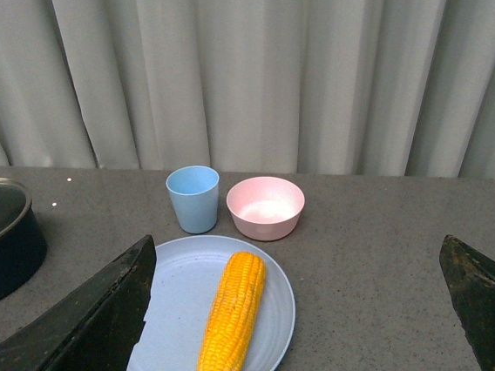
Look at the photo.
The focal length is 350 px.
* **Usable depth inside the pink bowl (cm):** 4.2
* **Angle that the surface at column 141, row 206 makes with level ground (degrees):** 0
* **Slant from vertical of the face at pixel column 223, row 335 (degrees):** 82
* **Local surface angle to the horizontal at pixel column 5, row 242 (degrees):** 83
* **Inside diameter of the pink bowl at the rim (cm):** 11.2
